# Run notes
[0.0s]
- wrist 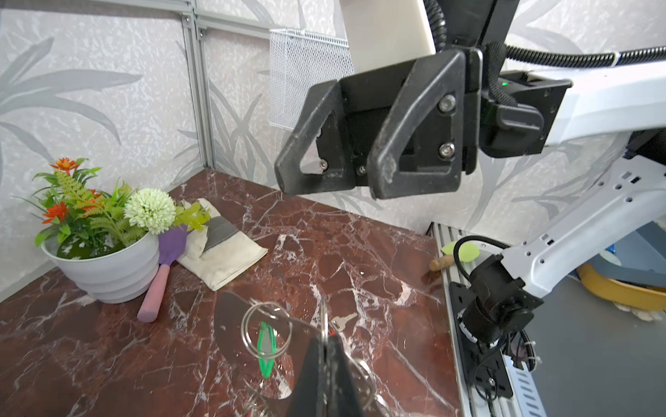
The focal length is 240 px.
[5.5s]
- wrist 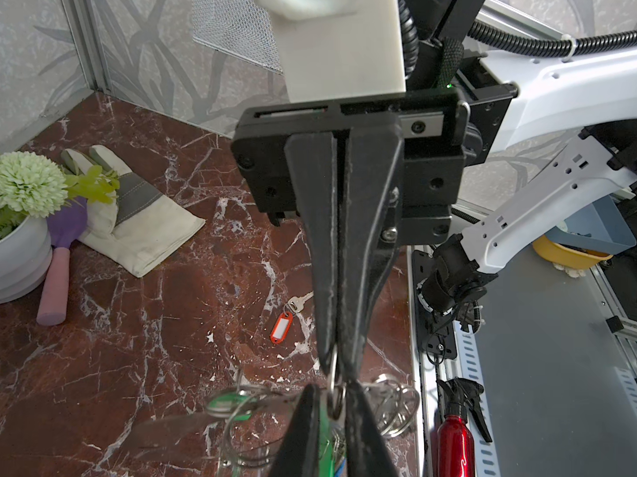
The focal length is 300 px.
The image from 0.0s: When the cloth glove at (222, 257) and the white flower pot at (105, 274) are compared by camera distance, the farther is the cloth glove.
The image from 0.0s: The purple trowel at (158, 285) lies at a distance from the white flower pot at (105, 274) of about 8 centimeters.
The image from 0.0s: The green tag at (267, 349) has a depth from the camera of 38 centimeters.
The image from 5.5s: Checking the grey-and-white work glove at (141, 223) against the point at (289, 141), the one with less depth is the point at (289, 141).
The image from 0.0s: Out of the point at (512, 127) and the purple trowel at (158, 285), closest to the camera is the point at (512, 127).
